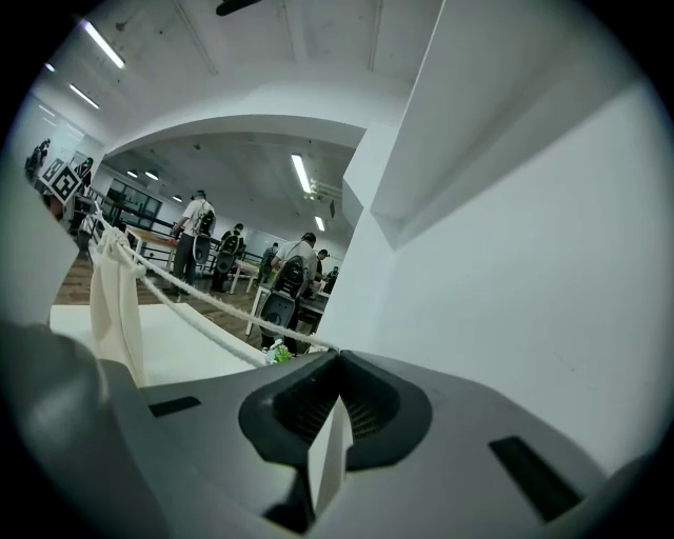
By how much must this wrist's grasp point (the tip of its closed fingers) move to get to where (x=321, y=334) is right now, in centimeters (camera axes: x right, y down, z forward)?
(-7.0, 21.6, 54.5)

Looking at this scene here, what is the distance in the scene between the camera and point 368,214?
2.339 ft

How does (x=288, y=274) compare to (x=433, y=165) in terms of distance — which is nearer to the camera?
(x=433, y=165)

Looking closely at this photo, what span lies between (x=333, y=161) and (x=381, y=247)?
3104mm

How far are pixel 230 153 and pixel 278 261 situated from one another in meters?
4.16

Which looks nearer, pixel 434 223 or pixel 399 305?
pixel 434 223

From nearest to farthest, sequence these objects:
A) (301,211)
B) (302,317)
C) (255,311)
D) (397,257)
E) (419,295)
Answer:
(419,295) → (397,257) → (255,311) → (302,317) → (301,211)

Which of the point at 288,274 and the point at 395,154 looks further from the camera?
the point at 288,274

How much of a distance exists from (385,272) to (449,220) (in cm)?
39.3

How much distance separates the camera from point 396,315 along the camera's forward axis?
0.43m

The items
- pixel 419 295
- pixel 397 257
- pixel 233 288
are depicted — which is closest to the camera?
pixel 419 295

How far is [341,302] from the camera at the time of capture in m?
0.67

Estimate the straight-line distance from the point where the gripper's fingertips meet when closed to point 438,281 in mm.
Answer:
267

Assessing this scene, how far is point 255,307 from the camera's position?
2086mm

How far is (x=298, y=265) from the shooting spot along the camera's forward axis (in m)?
1.64

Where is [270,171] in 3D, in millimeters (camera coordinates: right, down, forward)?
(-1961, -2822, 3849)

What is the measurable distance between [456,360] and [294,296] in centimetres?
163.4

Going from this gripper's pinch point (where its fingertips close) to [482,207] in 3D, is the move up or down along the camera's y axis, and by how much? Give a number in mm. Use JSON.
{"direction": "up", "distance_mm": 156}

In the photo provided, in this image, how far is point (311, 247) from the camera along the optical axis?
6.247ft

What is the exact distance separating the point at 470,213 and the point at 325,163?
361.2 cm

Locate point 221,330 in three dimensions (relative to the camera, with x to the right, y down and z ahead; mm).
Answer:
(-508, 253, 571)

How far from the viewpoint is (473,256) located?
202 millimetres

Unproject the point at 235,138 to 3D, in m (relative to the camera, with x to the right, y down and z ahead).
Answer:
(-2.472, -3.147, 2.709)

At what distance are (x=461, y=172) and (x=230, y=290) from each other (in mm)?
4632

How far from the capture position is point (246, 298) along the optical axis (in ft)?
11.99

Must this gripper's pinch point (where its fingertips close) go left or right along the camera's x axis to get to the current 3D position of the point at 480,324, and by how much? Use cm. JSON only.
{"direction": "right", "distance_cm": 17.9}

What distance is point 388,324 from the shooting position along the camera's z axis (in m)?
0.46
